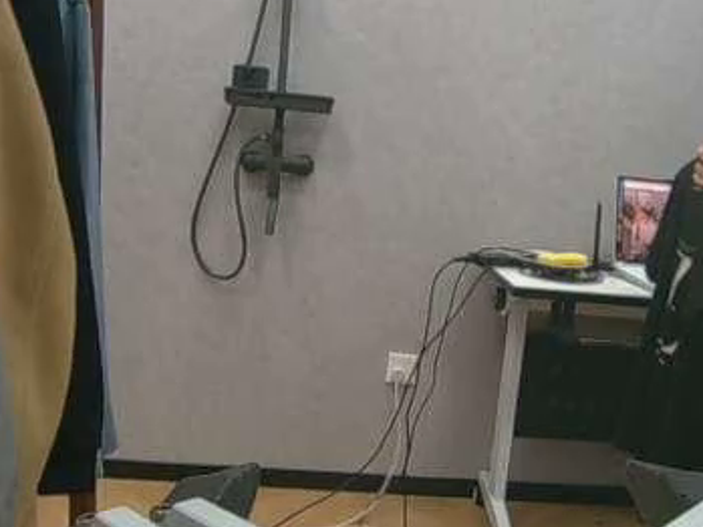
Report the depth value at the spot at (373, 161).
I'd say 2.21 m.
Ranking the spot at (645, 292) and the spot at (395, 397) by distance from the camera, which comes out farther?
I think the spot at (395, 397).
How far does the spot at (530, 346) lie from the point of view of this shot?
The depth is 2.08 m.
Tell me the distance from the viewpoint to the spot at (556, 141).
Looks like 2.20 m.
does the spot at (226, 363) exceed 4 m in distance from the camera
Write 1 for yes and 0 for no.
0
